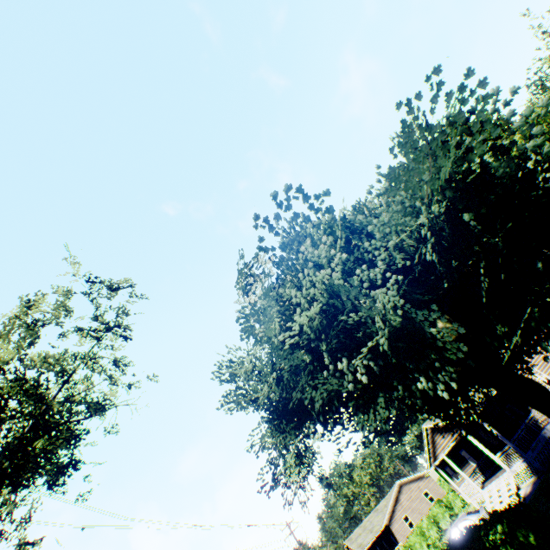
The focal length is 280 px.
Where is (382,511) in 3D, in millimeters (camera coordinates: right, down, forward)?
(16623, 36493, 42616)

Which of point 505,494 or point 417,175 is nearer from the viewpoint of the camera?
point 417,175

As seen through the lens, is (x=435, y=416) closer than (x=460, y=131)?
No

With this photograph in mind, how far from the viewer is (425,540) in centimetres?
3070

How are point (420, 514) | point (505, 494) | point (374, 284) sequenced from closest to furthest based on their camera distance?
point (374, 284), point (505, 494), point (420, 514)

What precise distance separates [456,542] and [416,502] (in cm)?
3972

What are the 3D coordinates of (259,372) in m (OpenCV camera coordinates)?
(-0.67, 4.13, 11.71)

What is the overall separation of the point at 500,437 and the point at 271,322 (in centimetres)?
2230

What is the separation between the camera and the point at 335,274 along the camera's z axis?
7.92 meters

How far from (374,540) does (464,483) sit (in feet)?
115

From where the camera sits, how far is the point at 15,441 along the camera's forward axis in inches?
480

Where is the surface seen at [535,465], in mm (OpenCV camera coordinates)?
(17207, 12590, 18229)

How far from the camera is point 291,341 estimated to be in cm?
740

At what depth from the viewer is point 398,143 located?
589cm

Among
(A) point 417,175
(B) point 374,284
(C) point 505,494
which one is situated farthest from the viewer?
(C) point 505,494

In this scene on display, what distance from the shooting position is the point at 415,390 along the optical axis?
6.22 metres

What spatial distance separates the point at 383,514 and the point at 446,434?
28.6 meters

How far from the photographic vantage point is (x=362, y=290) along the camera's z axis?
726 centimetres

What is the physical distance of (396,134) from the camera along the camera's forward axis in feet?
163

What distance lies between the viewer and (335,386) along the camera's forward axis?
7.57 meters

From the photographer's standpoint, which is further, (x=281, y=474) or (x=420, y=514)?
(x=420, y=514)

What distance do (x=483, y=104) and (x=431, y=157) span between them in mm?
1111

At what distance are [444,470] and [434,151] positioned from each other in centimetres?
4185
